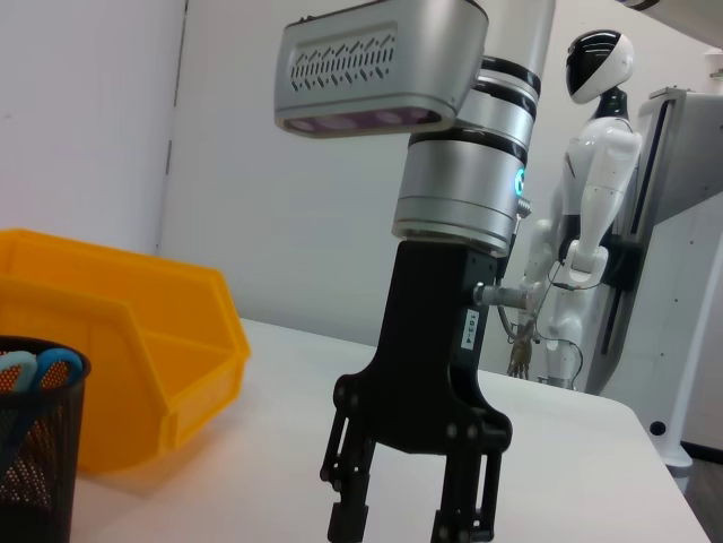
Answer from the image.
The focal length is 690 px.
How far is the surface at (x=636, y=466) from where the picture was taken? No need to be exact. Use a full sentence.
Answer:
Looking through the camera, the surface at (x=636, y=466) is about 609 millimetres away.
So which is further, the surface at (x=146, y=502) or the surface at (x=136, y=132)? Use a full sentence.
Answer:
Between the surface at (x=146, y=502) and the surface at (x=136, y=132), the more distant from the lens is the surface at (x=136, y=132).
What's the depth to the surface at (x=125, y=34)? No need to be exact. Use a full sentence.
Answer:
The surface at (x=125, y=34) has a depth from the camera of 736 millimetres.
Which sits closer to the camera, the surface at (x=641, y=63) or the surface at (x=194, y=207), in this frame? Use a full sentence.
Answer:
When the surface at (x=641, y=63) and the surface at (x=194, y=207) are compared by distance to the camera, the closer is the surface at (x=194, y=207).
